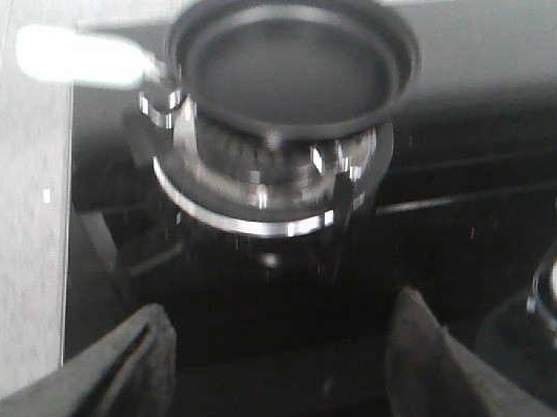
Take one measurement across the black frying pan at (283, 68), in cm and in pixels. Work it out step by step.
Actual size ≈ 14.9 cm
Edge pixels: (169, 70), (417, 70)
Size in pixels = 417 - 169 = 248 px
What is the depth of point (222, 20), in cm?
36.5
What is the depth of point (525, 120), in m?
0.416
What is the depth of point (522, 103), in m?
0.427
